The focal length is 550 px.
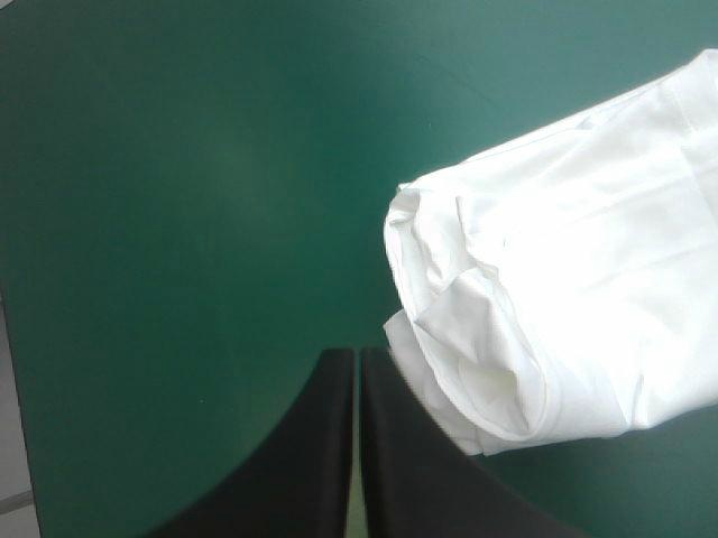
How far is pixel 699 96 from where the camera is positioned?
312 mm

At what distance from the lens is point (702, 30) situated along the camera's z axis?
0.33 metres

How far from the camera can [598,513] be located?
0.31 metres

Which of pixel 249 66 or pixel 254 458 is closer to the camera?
pixel 254 458

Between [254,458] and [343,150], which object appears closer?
[254,458]

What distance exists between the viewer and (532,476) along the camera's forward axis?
1.068ft

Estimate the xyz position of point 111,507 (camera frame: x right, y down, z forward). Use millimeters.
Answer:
(-179, 197, 414)

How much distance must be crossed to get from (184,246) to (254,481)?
1.240ft

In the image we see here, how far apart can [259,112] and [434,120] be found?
136mm

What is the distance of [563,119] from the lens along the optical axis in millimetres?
346

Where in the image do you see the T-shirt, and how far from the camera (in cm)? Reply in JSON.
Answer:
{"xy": [560, 257], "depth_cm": 32.6}

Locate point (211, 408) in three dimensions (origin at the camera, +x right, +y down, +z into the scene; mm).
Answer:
(-102, 120, 399)

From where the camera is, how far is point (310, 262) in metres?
0.39

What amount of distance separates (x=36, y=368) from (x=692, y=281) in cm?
47.4

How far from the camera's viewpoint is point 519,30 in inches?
14.43

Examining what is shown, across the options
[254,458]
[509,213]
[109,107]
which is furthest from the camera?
[109,107]

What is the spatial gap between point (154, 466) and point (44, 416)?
11.2 centimetres

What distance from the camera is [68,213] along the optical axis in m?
0.47
